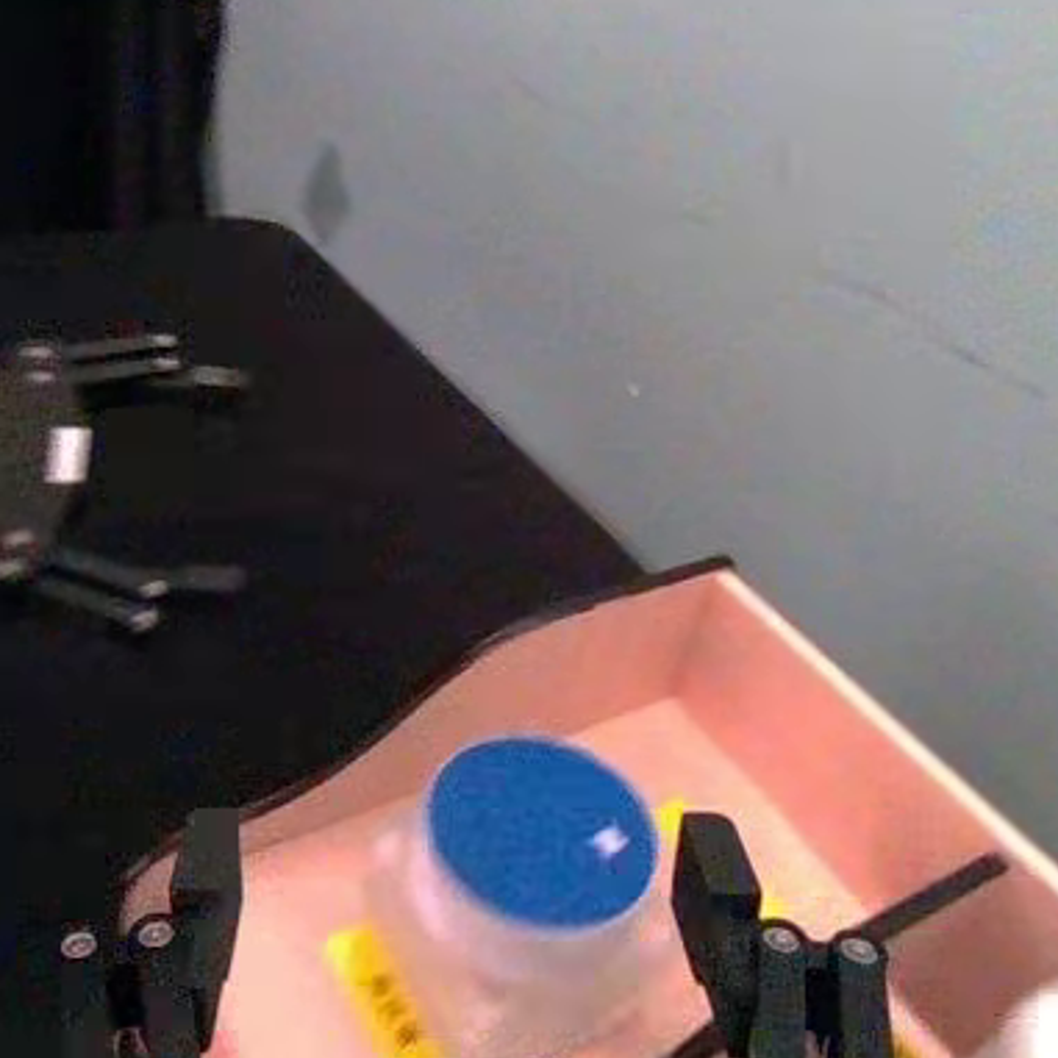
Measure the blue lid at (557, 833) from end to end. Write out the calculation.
Real size ≈ 5.0 cm
Edges: (429, 833), (653, 833)
Size in the image = 653 − 429 = 224 px
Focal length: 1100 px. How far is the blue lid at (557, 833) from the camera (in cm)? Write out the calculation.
Distance = focal length × real size / size in the image = 1100 × 5.0 / 224 = 24.6 cm
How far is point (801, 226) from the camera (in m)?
0.420
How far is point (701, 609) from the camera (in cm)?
33.3
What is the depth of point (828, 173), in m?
0.404
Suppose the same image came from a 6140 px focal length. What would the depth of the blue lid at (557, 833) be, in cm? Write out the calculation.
Distance = focal length × real size / size in the image = 6140 × 5.0 / 224 = 137.1 cm
